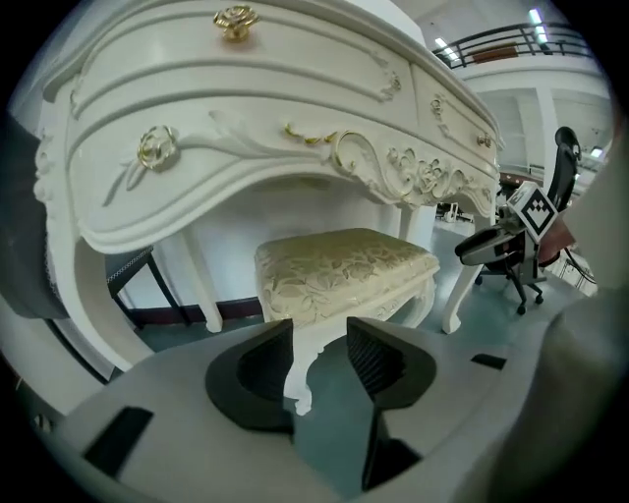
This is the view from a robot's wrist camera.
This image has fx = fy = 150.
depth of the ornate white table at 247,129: 7.5 centimeters
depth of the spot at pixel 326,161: 10.5 centimeters
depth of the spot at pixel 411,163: 13.0 centimeters
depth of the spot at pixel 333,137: 9.9 centimeters
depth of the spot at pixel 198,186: 7.5 centimeters
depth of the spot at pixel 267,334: 7.2 centimeters
